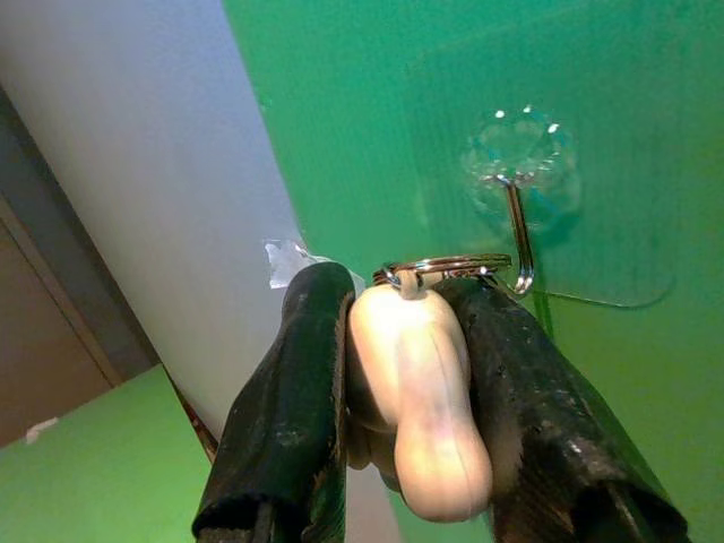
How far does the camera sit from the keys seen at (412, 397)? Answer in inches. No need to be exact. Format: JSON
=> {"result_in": 3}
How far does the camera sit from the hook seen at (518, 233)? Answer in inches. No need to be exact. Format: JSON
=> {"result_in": 4}
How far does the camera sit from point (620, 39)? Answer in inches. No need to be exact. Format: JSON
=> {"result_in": 3}
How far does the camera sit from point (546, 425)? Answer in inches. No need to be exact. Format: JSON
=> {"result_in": 2}
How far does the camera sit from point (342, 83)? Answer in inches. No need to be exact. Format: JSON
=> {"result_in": 5}
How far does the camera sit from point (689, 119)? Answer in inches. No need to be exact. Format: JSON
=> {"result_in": 3}
